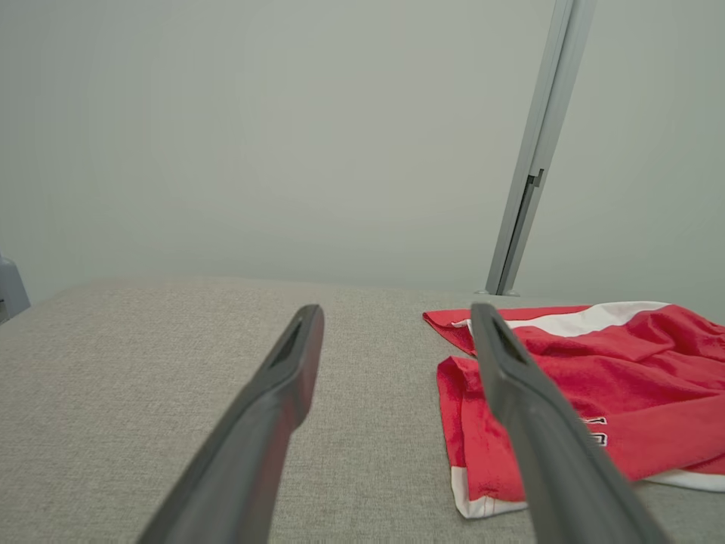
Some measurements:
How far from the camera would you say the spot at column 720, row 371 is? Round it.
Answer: About 28 centimetres
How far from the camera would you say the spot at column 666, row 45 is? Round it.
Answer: About 59 centimetres
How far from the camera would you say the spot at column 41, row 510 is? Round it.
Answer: About 20 centimetres
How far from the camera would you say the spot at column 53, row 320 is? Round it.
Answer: About 38 centimetres
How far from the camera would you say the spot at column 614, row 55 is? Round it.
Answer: About 60 centimetres
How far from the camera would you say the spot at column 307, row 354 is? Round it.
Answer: About 9 centimetres
